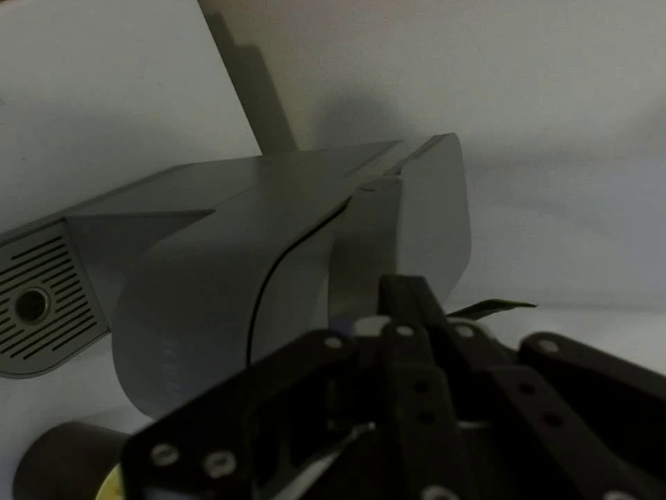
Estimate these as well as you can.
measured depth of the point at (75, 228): 40.2 centimeters
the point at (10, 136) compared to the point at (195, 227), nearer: The point at (195, 227)
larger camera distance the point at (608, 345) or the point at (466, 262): The point at (608, 345)
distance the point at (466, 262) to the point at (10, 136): 37.2 centimeters
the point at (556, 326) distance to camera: 83.7 centimeters
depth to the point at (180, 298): 23.0 centimeters
